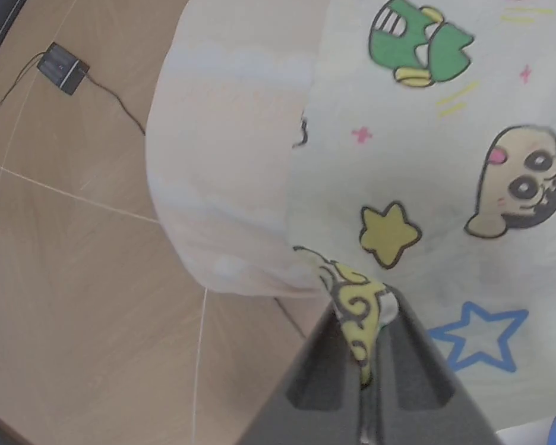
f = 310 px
Between the surface at column 151, row 40 and the surface at column 297, row 51, what's closest to the camera?
Answer: The surface at column 297, row 51.
What's the depth of the surface at column 365, row 58 in this frame, in cm?
Answer: 11.1 centimetres.
Along the viewing direction, how far away is the surface at column 241, row 286, in cm?
Answer: 25.2 centimetres.
Distance of the surface at column 205, row 139 from the lens, in cm?
Answer: 14.7 centimetres.
How far does the surface at column 221, row 53 lie from the point of view of this shot, in cm?
Answer: 14.5 centimetres.
distance the surface at column 432, row 103 and the surface at column 365, row 58
Use cm.
Answer: 3.5 centimetres.
Is the surface at column 432, row 103 less than 20 centimetres from the camera? Write 1 for yes and 0 for no.
Answer: 1
